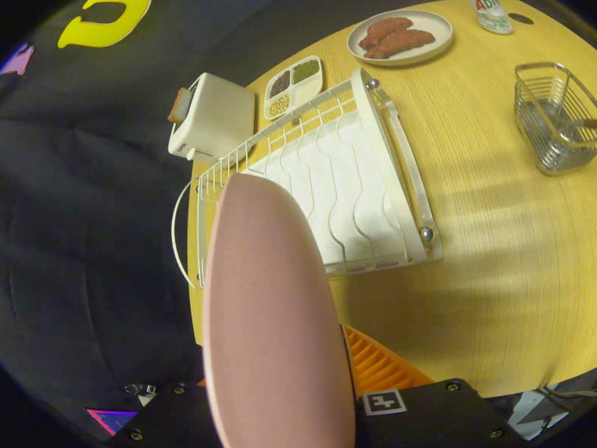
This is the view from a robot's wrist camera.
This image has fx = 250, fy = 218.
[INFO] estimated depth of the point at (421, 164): 27.3 centimetres
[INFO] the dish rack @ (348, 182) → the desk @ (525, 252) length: 24.8 centimetres
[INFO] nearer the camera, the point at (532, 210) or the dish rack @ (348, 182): the point at (532, 210)
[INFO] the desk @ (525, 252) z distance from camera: 17.4 centimetres
